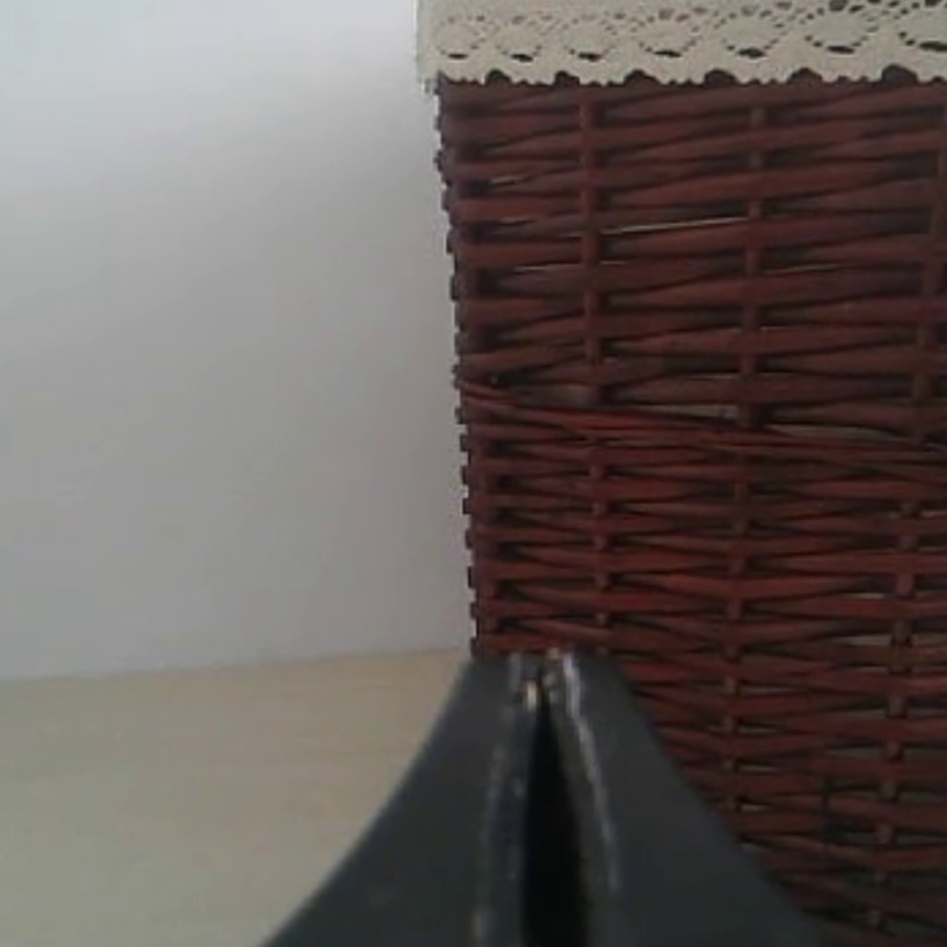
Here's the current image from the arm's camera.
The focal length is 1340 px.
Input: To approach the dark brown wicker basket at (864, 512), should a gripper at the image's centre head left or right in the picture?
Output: right
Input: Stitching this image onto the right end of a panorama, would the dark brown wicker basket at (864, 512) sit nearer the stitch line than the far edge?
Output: no
